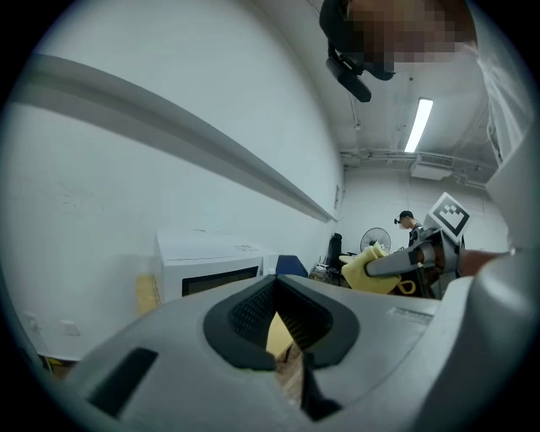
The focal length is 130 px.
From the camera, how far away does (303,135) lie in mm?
1187

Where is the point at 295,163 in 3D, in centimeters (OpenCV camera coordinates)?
(22.1, -48.3, 111.9)

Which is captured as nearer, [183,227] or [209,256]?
[209,256]

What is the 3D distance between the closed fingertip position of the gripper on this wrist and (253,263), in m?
0.351

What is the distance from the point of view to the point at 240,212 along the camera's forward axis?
2.942 ft

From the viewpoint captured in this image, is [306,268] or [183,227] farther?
[306,268]

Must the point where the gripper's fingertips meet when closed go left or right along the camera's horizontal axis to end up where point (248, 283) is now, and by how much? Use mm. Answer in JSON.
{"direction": "left", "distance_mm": 26}

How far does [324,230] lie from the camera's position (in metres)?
2.773

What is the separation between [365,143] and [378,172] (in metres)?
1.204

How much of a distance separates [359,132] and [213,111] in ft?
9.604

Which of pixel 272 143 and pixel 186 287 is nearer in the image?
pixel 186 287

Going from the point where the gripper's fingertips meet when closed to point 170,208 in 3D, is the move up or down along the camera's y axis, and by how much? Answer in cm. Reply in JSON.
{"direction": "up", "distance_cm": 8.6}

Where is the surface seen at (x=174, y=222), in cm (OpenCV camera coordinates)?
(-49.8, 3.6, 55.6)

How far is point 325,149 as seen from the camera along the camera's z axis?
5.979 feet

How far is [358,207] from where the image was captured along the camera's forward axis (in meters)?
3.182

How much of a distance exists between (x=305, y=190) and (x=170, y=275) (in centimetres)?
134.7

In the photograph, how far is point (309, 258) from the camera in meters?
2.205

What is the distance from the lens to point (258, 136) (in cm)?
72.2

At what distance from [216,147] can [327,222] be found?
284.2cm

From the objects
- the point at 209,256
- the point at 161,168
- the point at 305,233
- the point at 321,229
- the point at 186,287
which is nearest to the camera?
the point at 186,287

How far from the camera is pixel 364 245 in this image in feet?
8.528

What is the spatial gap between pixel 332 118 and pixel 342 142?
0.750m

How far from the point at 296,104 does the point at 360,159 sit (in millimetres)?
2837

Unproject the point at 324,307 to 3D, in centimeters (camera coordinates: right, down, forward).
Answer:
(3.0, 5.2, 6.0)

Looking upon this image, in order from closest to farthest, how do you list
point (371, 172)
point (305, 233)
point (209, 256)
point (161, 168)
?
1. point (209, 256)
2. point (161, 168)
3. point (305, 233)
4. point (371, 172)

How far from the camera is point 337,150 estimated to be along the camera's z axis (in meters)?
2.549

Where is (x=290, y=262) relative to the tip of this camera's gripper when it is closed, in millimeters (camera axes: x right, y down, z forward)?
(181, 424, 1113)
